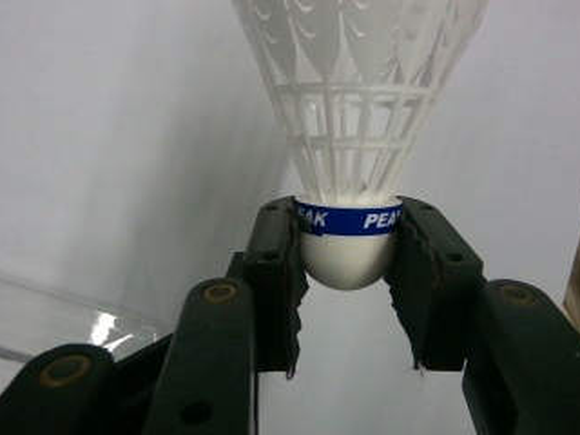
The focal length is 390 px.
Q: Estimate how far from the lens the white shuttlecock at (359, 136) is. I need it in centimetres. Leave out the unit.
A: 8.3
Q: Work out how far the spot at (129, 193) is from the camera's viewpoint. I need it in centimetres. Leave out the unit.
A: 20.6
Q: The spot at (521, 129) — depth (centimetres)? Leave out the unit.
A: 20.4
